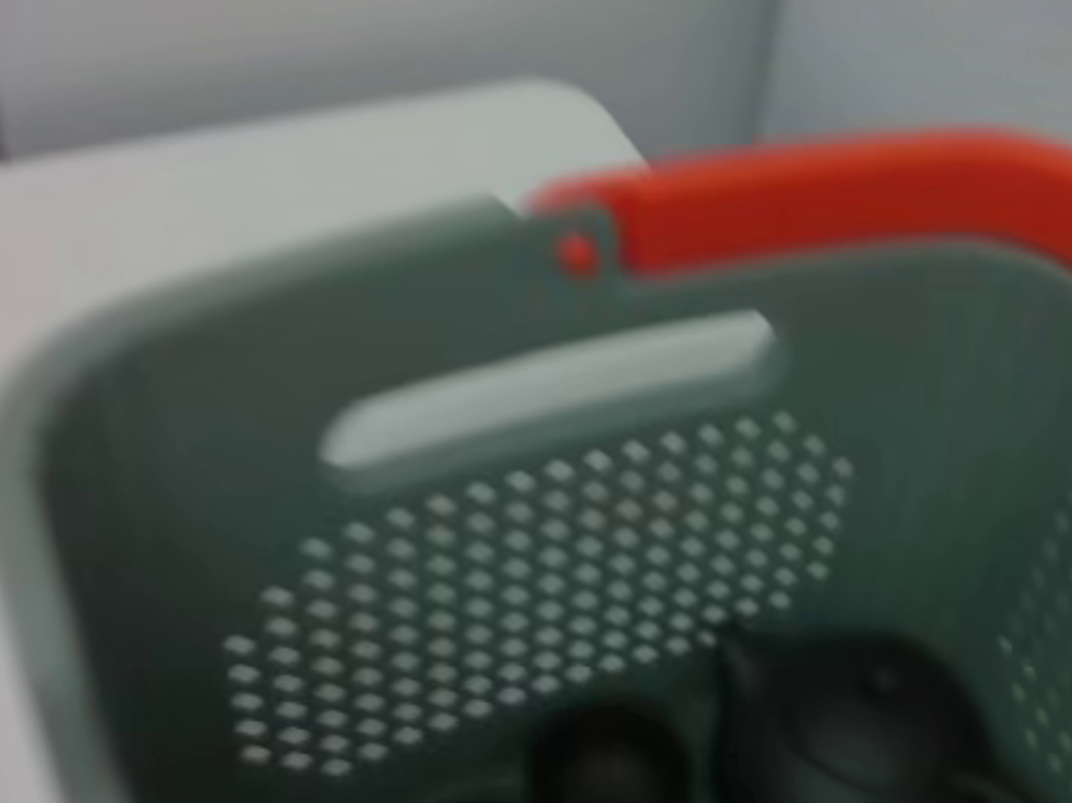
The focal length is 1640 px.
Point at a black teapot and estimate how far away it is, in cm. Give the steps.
Location: (855, 774)
Edges: (713, 755), (993, 766)
Size in pixels = √((993 − 713)² + (766 − 755)²) = 280 px
Physical size ≈ 8.0 cm
Distance = focal length × physical size / size in pixels = 1640 × 8.0 / 280 = 46.9 cm
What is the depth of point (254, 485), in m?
0.36
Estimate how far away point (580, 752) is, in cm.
46.6
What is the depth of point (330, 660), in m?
0.41
